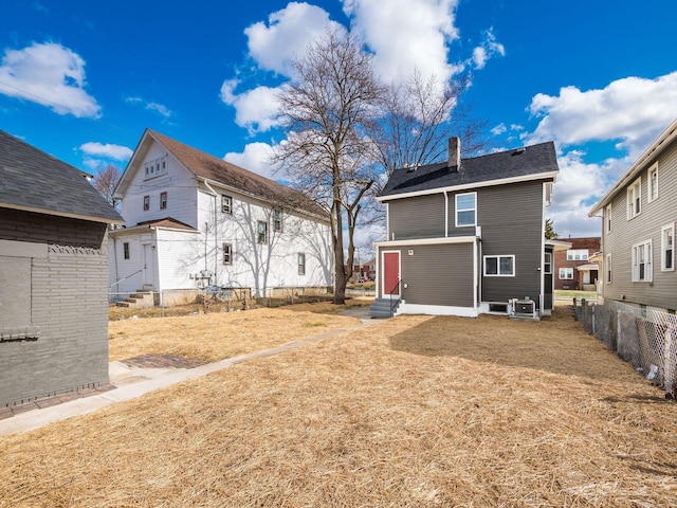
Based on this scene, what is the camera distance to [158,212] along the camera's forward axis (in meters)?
19.2

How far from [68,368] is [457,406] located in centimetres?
583

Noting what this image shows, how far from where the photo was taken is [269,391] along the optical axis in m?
4.93

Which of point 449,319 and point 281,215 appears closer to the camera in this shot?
point 449,319

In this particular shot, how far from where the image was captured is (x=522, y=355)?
7.00m

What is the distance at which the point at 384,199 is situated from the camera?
54.7ft

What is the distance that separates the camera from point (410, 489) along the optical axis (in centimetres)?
264

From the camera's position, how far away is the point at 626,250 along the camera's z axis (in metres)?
14.0

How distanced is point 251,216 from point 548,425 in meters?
20.1

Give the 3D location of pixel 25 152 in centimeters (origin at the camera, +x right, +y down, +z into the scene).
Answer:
(-525, -170, 523)

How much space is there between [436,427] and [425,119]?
84.1 feet

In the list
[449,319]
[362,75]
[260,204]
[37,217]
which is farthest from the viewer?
[260,204]

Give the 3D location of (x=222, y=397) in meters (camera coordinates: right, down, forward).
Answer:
(-1.75, 2.16, 4.70)

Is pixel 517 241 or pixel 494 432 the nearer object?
pixel 494 432

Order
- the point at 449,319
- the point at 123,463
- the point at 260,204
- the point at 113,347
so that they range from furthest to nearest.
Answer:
the point at 260,204 > the point at 449,319 > the point at 113,347 > the point at 123,463

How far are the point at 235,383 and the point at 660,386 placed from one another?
6841 mm

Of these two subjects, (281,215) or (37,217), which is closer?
(37,217)

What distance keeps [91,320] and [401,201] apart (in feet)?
46.1

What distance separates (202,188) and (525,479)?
18.9 m

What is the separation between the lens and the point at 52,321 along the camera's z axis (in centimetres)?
465

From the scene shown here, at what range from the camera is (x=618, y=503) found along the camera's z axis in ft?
7.98

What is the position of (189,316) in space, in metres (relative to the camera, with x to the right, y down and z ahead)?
(-6.14, 2.60, 12.87)

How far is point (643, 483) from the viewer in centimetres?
265
